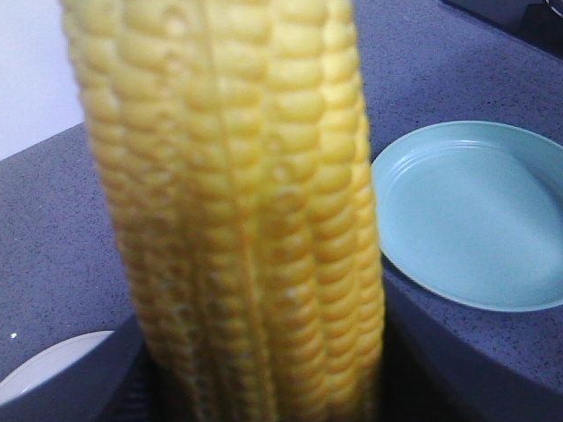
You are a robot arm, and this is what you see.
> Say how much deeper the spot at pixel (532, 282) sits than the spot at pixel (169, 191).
The distance from the camera to the spot at pixel (532, 282) minus the distance to the spot at pixel (169, 191) comes out to 28.4 cm.
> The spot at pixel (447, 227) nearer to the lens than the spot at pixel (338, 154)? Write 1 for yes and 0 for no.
0
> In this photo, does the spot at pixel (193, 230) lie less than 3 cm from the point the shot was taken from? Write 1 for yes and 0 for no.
0
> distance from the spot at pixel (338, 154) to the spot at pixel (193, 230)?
Between the spot at pixel (338, 154) and the spot at pixel (193, 230), the distance is 2.6 cm.
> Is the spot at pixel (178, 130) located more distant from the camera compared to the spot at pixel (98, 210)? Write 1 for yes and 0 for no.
0
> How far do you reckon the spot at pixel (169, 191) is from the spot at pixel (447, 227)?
The distance of the spot at pixel (169, 191) from the spot at pixel (447, 227) is about 35.9 cm.
